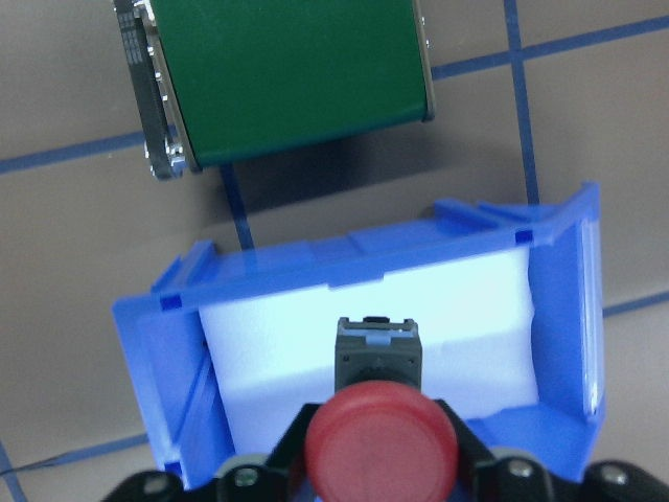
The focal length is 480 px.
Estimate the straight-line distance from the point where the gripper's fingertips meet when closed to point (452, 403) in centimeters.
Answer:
28.5

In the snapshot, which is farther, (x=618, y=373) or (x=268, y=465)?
(x=618, y=373)

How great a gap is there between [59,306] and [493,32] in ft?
1.285

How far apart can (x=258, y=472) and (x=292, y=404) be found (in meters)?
0.301

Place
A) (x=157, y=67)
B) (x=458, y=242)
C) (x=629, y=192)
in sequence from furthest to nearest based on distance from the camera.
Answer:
(x=629, y=192)
(x=157, y=67)
(x=458, y=242)

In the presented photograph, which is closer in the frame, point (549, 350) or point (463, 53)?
point (463, 53)

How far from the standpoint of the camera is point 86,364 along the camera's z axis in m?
0.380

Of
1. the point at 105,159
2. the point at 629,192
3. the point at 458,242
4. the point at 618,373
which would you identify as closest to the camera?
the point at 458,242

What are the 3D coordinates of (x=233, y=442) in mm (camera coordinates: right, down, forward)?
(-88, 161, 399)

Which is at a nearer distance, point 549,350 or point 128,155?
point 128,155

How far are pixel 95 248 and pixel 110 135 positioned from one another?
85mm

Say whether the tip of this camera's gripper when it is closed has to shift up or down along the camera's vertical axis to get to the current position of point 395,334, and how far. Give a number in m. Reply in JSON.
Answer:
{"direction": "up", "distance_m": 0.030}

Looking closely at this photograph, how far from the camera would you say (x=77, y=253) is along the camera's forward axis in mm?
362

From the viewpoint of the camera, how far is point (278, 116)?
294mm

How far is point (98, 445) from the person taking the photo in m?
0.394

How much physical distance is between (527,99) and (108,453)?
0.444 meters

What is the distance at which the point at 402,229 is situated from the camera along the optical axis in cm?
36.9

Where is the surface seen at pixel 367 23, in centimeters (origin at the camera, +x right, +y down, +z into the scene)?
(1.6, -13.4, 28.8)

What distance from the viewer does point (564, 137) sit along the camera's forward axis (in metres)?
0.391

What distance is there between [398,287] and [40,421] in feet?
1.007

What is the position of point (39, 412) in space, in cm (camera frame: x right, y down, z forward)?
(-24.0, 13.1, 38.3)

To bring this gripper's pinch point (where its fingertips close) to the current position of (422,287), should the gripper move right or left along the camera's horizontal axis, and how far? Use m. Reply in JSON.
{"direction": "right", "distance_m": 0.056}

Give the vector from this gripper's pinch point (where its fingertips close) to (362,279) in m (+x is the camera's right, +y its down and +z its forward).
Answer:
(0.001, -0.043, 0.095)

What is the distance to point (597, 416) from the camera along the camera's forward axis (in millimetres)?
376

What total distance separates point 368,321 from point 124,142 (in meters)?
0.255

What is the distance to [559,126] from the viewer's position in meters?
0.389

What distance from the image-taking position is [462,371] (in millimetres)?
415
